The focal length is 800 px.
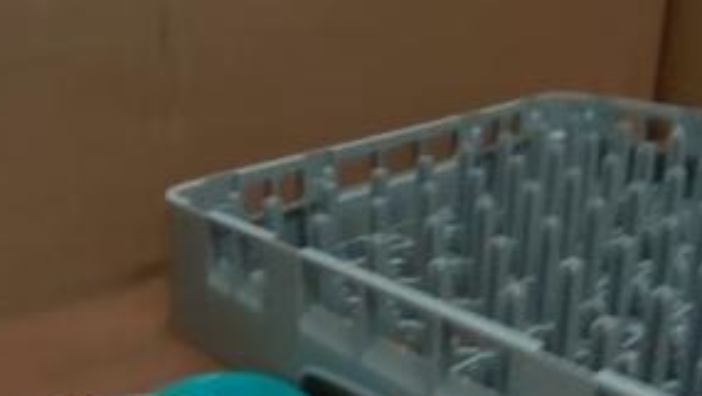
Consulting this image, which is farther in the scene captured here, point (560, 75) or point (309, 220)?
point (560, 75)

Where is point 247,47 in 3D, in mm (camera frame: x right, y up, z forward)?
(-89, 125, 688)

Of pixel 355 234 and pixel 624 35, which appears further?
pixel 624 35

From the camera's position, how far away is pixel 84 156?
61.7 cm

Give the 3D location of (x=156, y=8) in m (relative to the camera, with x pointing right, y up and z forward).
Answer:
(-0.152, 0.146, 0.630)

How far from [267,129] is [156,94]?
0.368 feet

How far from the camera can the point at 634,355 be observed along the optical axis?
1.703 feet

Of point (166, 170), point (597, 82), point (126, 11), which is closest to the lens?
point (126, 11)

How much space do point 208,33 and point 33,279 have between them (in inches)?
9.57

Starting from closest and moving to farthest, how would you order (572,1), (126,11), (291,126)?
(126,11)
(291,126)
(572,1)

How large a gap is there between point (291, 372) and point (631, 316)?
0.846 feet

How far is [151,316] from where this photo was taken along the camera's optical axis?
604 millimetres

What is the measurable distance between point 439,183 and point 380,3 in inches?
6.94

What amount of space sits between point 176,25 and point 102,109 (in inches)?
3.53

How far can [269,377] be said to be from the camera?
480mm

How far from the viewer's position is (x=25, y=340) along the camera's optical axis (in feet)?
1.842

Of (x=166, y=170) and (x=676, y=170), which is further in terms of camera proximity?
(x=676, y=170)

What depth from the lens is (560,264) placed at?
61.0 centimetres

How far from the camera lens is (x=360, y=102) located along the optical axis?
778 mm

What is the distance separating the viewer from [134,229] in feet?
2.155

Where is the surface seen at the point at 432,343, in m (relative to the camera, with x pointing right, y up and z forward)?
(0.039, -0.071, 0.390)

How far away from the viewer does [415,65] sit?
81.0 cm

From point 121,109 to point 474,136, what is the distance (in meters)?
0.331
